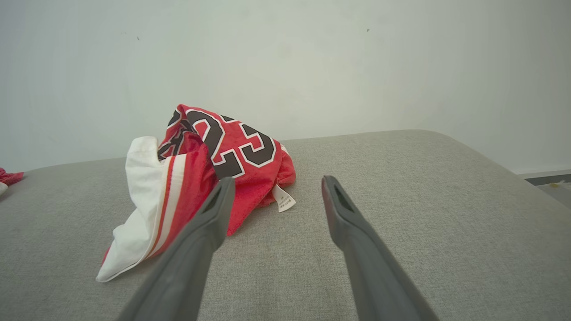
- If I'm looking through this camera, how far away is the spot at <480, 84>?
- 59 centimeters
- Which is the more faraway one, the spot at <122, 146> or the spot at <378, 252>?
- The spot at <122, 146>
- Which of the spot at <40, 229> or the spot at <440, 46> is the shorter distance from the camera?
- The spot at <40, 229>
- I'd like the distance from the camera to the spot at <414, 101>.
- 62 centimeters
- Find the real distance, not the image one, between the spot at <86, 89> and the spot at <440, 46>.
- 97 centimeters
- Checking: how far is the spot at <86, 89> from my camera right now?
- 60 centimeters
- how far is it the spot at <414, 101> to the spot at <40, 229>
- 82 centimeters
